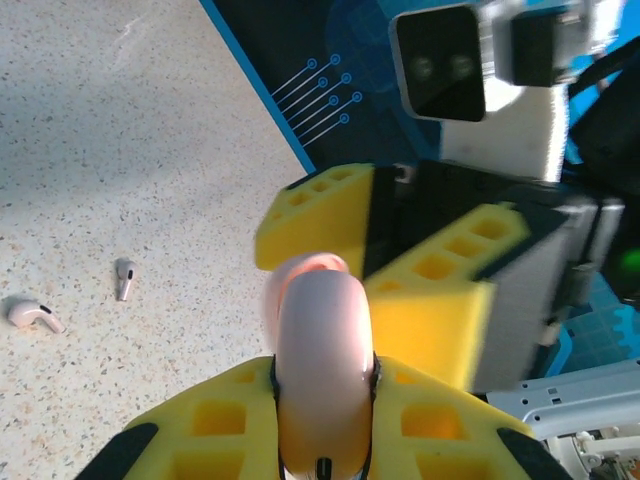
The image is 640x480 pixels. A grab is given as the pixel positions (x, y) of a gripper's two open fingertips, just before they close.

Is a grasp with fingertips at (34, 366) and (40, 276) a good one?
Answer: Yes

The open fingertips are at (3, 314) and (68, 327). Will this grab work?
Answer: No

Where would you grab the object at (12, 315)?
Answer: [[29, 349], [45, 294]]

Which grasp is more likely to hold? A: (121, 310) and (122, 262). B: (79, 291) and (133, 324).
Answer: A

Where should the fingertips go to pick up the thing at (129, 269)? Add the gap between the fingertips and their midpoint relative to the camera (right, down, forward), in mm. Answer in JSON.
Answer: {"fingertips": [[103, 280], [138, 289]], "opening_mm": 28, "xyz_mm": [-153, 35, 299]}

